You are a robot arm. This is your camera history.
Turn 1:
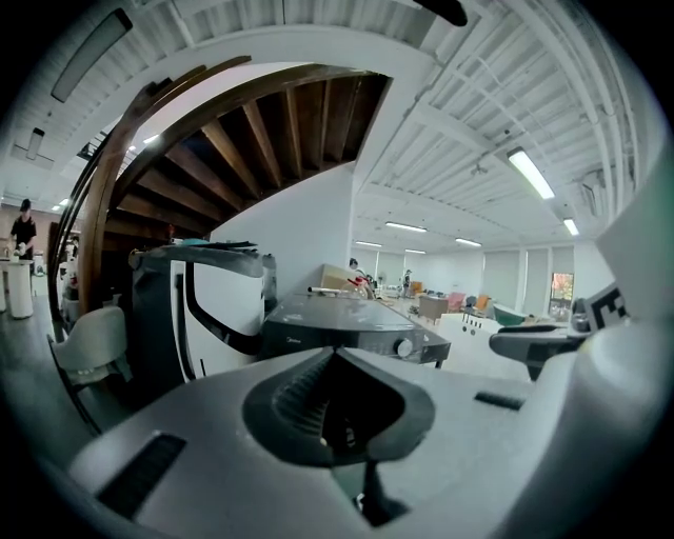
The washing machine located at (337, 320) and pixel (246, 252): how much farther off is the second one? about 0.17 m
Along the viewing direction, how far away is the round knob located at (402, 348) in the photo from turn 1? about 0.50 m
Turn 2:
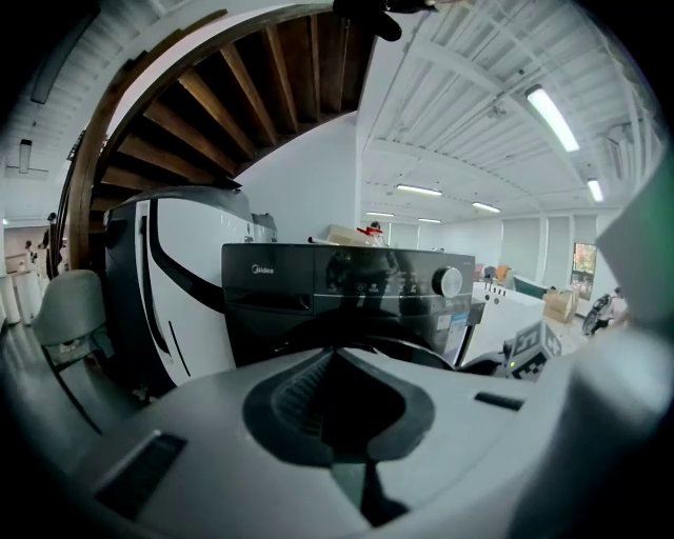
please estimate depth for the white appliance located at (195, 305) about 0.42 m
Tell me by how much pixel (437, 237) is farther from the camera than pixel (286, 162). about 4.43 m
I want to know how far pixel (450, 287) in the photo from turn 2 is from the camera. about 0.29 m
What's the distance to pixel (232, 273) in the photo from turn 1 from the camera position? about 0.60 m
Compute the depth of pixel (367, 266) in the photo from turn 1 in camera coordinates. about 5.90 m
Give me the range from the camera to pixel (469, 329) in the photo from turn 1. about 2.22 m
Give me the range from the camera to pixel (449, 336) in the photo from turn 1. about 2.58 m
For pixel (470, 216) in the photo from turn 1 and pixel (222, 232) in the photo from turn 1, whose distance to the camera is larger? pixel (470, 216) in the photo from turn 1
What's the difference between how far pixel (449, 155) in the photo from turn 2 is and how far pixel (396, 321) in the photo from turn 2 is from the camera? about 1.82 m
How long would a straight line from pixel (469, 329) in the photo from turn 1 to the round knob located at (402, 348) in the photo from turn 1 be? about 2.85 m
